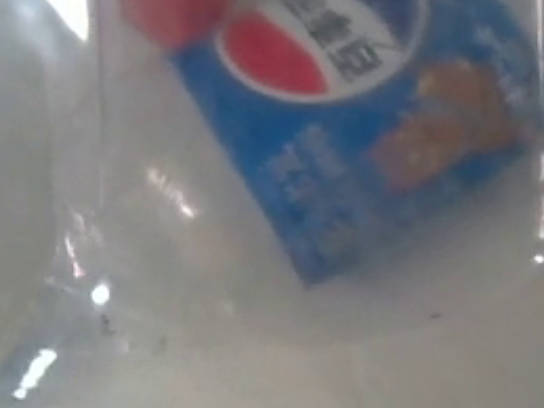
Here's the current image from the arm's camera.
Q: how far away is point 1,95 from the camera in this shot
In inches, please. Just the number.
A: 10.3
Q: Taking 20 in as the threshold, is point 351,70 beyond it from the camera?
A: no
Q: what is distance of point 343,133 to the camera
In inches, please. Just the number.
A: 7.5
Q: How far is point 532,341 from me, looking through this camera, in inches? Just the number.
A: 8.0
